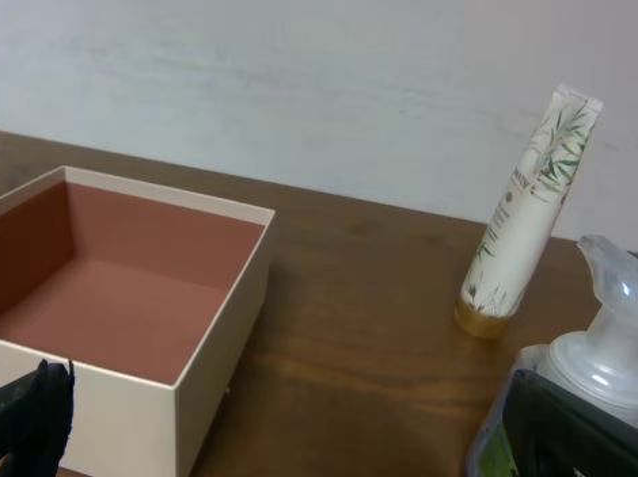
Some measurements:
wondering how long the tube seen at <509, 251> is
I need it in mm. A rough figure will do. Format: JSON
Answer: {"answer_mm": 204}
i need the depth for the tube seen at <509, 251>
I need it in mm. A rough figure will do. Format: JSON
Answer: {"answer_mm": 336}
